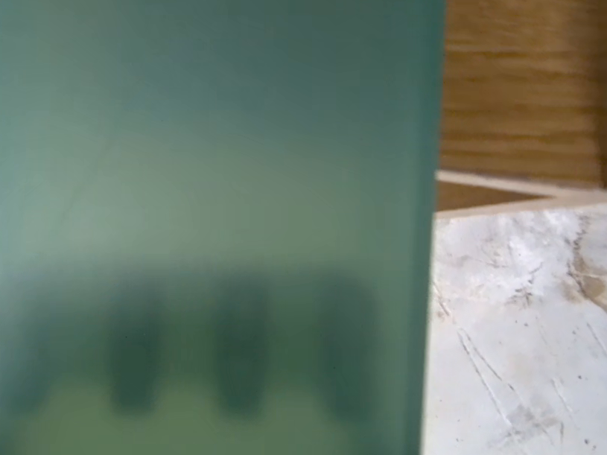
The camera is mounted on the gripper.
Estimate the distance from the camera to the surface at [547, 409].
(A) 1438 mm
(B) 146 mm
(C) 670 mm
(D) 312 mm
(D)
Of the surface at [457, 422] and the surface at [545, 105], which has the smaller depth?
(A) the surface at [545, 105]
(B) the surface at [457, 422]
(A)
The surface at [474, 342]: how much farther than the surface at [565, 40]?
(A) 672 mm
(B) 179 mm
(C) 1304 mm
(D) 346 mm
(B)
